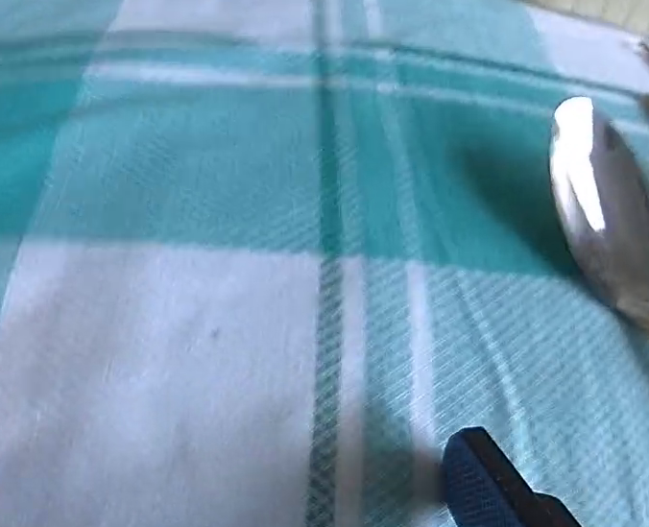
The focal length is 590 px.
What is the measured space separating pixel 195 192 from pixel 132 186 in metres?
0.018

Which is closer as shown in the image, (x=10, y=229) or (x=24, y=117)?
(x=10, y=229)

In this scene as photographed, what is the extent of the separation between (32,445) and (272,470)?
5.1 centimetres

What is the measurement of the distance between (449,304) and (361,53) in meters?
0.106

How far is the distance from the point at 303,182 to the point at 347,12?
0.099 meters

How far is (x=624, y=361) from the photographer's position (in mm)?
144

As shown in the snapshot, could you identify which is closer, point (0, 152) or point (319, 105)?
point (0, 152)

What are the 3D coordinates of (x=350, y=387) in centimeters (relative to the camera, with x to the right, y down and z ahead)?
(0.6, 2.7, 13.0)

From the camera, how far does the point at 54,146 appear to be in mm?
162

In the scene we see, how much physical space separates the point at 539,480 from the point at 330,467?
49 millimetres

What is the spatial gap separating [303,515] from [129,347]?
5.4 centimetres

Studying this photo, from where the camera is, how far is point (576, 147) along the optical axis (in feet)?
0.510

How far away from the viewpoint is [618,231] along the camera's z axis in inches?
6.05

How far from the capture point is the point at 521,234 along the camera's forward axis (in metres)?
0.165

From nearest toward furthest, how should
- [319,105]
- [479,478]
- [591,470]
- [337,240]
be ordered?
[479,478]
[591,470]
[337,240]
[319,105]

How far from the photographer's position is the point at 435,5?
0.781 feet

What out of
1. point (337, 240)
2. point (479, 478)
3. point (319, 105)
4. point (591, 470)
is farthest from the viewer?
point (319, 105)

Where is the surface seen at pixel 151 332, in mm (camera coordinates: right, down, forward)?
(-39, 16, 131)

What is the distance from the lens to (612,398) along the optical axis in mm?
137

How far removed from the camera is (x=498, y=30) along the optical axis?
0.234m

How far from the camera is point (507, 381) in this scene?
13.6cm

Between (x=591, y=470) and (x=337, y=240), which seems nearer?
(x=591, y=470)

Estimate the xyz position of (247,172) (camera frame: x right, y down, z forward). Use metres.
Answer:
(-0.021, -0.026, 0.164)
